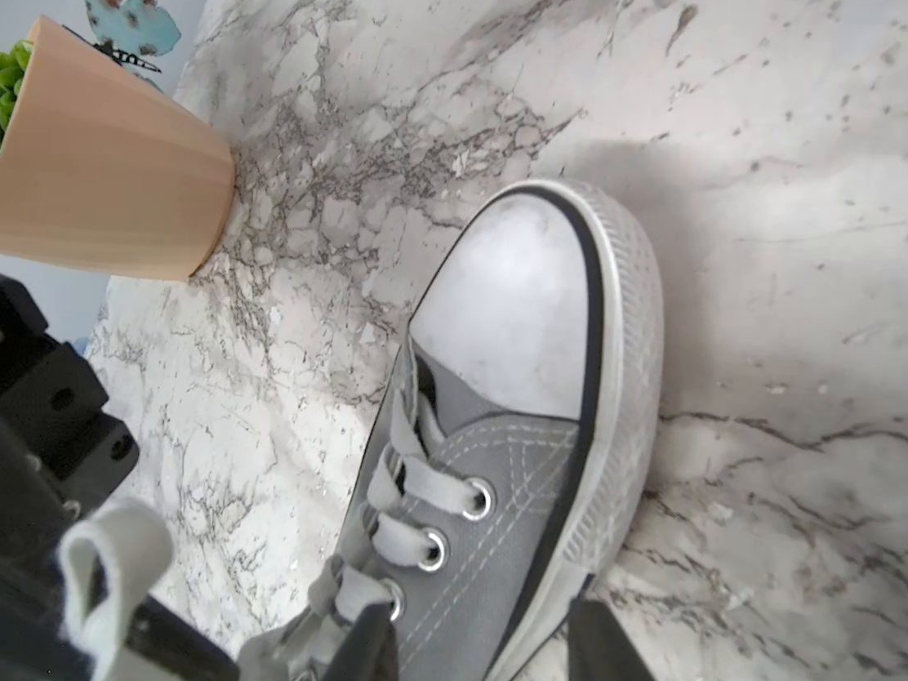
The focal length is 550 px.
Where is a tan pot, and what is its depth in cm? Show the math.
Pixel: (106, 180)
Endpoints: (82, 269), (144, 80)
Apparent size = √((144 - 82)² + (269 - 80)²) = 199 px
Physical size ≈ 11.8 cm
Depth = focal length · physical size / apparent size = 550 · 11.8 / 199 = 32.6 cm
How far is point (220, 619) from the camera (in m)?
0.272
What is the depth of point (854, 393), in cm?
12.2
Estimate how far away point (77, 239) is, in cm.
32.7
